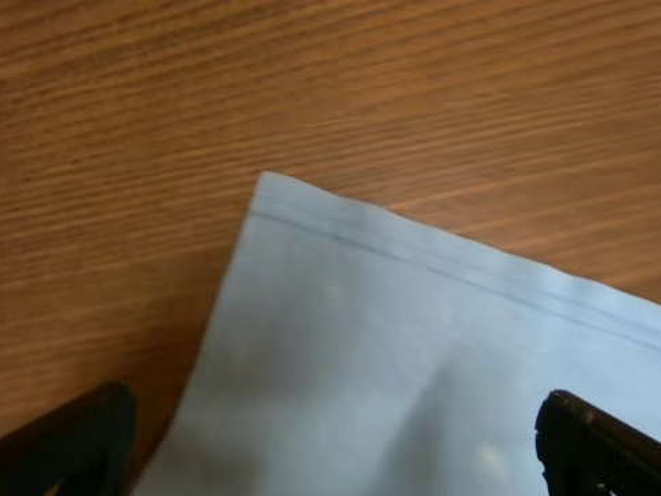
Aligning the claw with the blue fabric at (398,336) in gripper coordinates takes 2.0 centimeters to the right and 2.1 centimeters down.
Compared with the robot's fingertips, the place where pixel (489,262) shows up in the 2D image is higher.
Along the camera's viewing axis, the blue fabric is 15.1 centimeters out.
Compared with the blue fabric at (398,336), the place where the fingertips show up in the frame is lower.
